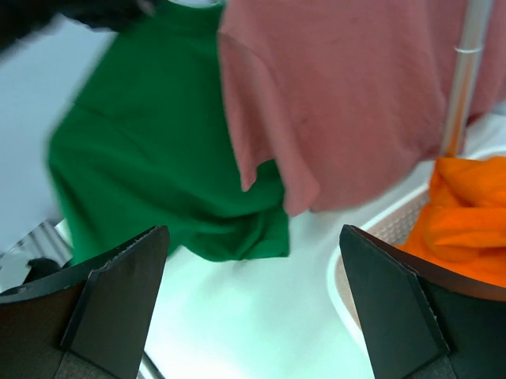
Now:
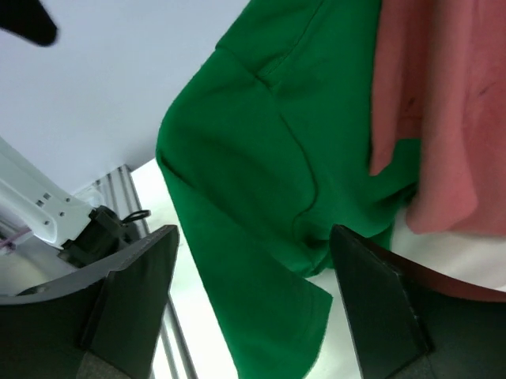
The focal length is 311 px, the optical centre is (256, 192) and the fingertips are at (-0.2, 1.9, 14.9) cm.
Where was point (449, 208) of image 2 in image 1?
[305, 194]
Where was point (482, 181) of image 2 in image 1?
[323, 173]
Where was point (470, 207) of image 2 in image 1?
[316, 191]
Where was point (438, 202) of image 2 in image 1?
[297, 191]
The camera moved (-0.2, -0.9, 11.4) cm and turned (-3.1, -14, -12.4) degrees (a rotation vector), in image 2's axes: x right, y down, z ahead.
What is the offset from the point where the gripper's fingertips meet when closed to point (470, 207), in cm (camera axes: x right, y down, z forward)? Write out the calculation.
Same point in image 1: (316, 191)
Lens distortion: small
Without the rotation = (316, 191) rotated by (3.1, 14, 12.4) degrees = (401, 196)
Parallax in x = 401 − 470 = -69 px
Pixels from centre = 401 − 256 = 145 px
Depth = (focal length × move right − pixels from centre × move ahead) ÷ parallax = (311 × (-0.2) − 145 × 11.4) ÷ (-69) = (-62.2 − 1653) ÷ (-69) = -1715.2 ÷ (-69) = 24.9 cm
Right of the camera ≈ 17.5 cm
Down from the camera ≈ 1.2 cm
Offset = (right, down, depth) − fingertips = (17.5, 1.2, 24.9) − (-0.2, 1.9, 14.9) = (17.7, -0.7, 10.0) cm
Is that point where the fingertips would close? no
